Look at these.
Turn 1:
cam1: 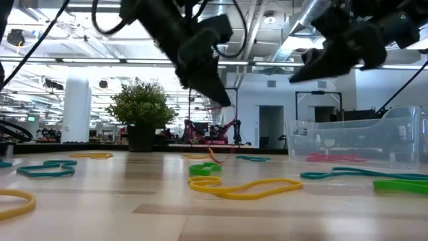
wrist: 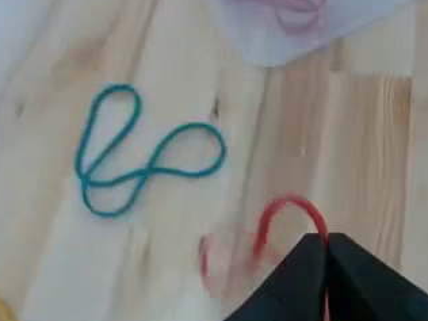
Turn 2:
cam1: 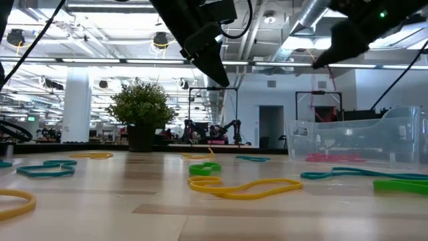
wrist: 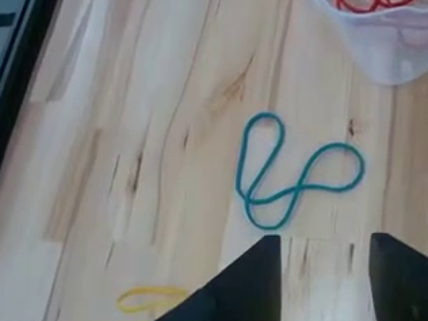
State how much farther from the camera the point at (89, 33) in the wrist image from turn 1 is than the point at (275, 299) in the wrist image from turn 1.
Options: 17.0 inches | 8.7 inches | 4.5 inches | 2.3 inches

8.7 inches

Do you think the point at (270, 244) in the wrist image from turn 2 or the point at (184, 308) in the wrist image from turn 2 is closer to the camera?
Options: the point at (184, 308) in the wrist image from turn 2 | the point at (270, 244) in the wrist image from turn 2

the point at (184, 308) in the wrist image from turn 2

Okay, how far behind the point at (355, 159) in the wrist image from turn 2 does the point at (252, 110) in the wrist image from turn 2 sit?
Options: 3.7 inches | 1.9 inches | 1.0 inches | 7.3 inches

1.9 inches

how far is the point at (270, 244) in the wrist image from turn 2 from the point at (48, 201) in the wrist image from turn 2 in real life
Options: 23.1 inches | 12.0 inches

12.0 inches

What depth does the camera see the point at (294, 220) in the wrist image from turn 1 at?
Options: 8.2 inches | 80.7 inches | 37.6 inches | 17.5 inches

8.2 inches

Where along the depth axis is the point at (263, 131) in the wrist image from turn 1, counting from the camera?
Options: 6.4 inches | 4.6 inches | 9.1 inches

9.1 inches

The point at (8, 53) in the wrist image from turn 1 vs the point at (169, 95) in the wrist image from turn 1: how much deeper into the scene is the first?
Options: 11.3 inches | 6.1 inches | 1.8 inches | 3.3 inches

1.8 inches

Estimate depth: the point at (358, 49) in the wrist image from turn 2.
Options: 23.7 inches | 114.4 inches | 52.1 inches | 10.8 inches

10.8 inches

